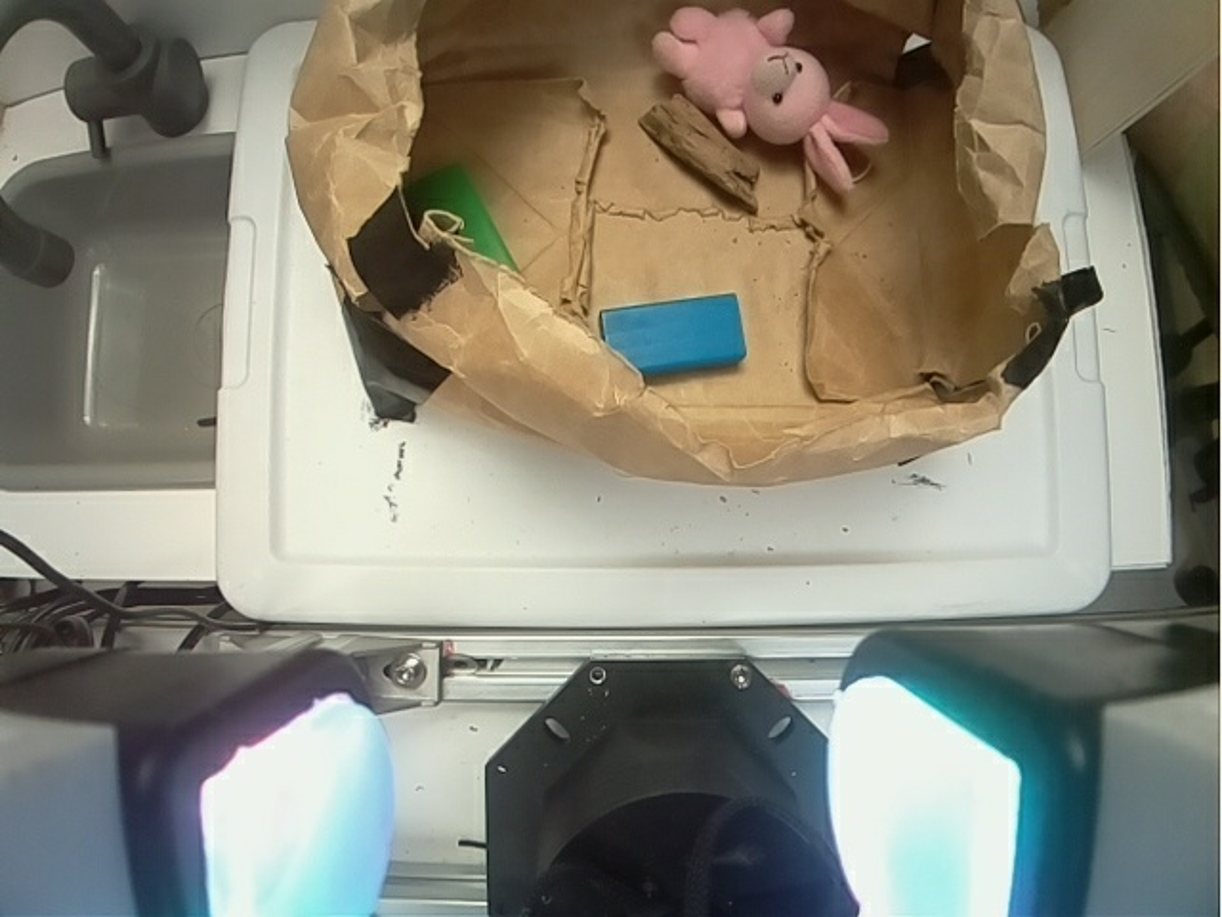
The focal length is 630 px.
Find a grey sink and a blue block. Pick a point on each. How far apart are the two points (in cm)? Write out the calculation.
Grey sink: pixel (107, 342), depth ≈ 30.2 cm
Blue block: pixel (671, 335), depth ≈ 27.7 cm
Offset across the image ≈ 27.8 cm
Depth offset = 30.2 − 27.7 = 2.5 cm
Total distance = √(offset across the image² + depth offset²) = √(27.8² + 2.5²) = 27.9 cm
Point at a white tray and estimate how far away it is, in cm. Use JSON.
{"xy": [631, 526], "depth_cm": 28.4}
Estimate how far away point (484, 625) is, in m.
0.284
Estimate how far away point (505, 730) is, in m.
0.281
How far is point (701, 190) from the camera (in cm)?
29.5
